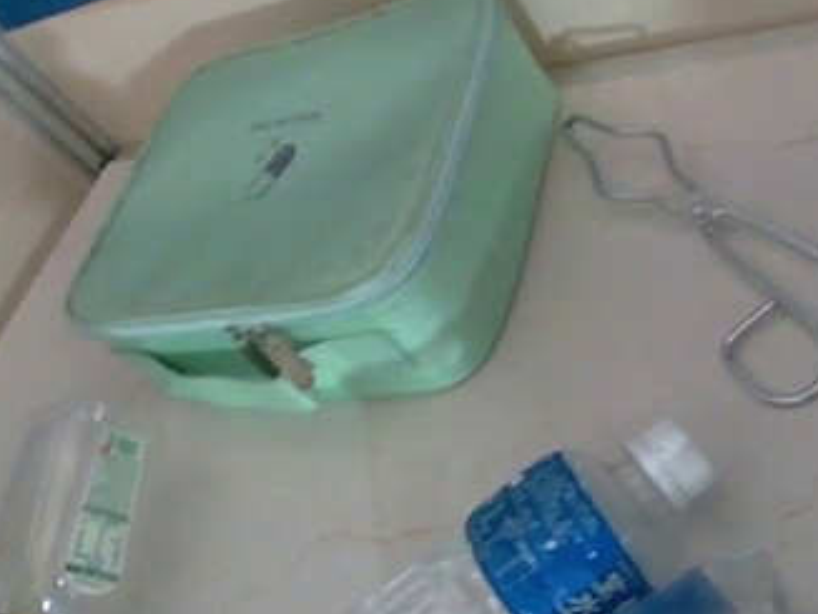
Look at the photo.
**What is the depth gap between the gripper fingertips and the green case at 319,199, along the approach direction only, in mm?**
384

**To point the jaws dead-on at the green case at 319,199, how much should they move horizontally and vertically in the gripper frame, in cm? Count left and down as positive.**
[+6.0, +14.4]

